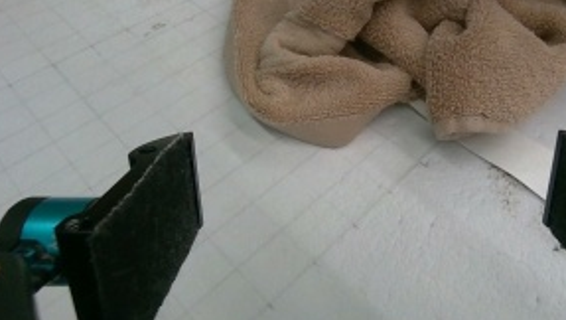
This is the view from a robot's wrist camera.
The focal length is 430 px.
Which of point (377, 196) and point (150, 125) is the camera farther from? point (150, 125)
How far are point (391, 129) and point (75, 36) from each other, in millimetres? 205
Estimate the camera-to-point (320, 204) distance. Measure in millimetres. 190
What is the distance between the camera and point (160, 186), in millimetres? 87
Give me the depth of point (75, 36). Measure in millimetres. 278
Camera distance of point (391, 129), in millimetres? 213
